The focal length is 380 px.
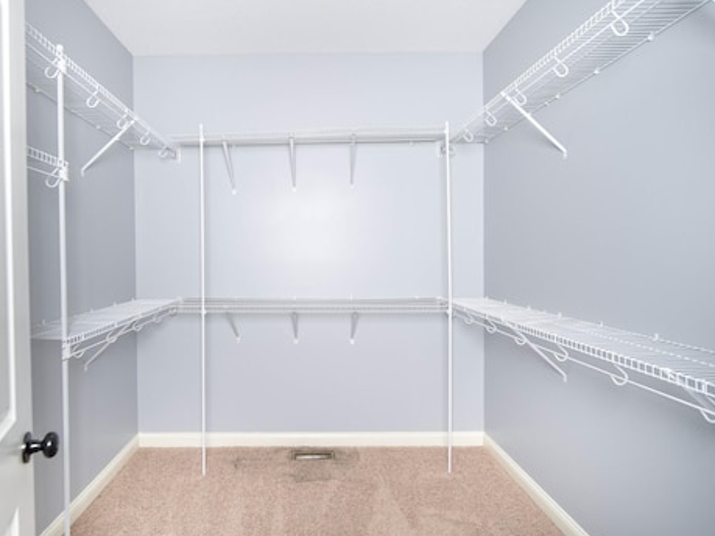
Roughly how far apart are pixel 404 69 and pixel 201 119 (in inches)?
50.7

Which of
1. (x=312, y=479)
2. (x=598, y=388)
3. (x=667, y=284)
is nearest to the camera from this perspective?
(x=667, y=284)

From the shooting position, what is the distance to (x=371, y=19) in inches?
79.0

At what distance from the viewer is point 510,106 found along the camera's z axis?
1.93 meters

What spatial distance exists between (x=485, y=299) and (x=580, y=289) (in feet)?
2.40

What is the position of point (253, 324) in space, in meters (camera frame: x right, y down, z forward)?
(-0.66, 0.35, 2.34)

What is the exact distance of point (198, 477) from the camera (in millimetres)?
2019

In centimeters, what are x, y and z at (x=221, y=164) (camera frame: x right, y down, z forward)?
(-85, -64, 226)

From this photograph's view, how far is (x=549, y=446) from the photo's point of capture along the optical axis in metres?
1.93

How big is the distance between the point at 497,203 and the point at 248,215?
147cm

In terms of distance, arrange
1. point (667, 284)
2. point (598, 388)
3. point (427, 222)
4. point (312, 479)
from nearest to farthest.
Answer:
point (667, 284) < point (598, 388) < point (312, 479) < point (427, 222)

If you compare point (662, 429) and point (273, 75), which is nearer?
point (662, 429)

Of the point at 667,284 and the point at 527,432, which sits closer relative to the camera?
the point at 667,284

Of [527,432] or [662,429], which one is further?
[527,432]

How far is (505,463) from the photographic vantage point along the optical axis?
2285 millimetres

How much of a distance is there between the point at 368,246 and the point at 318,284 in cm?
39

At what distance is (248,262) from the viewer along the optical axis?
7.63 feet

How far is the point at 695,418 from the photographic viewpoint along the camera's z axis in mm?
1275

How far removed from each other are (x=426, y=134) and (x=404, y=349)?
1.31 meters

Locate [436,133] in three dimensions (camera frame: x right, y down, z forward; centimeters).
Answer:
(45, -80, 231)

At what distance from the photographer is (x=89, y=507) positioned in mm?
1751

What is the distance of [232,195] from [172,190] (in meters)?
0.38

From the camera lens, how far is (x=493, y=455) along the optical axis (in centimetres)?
241
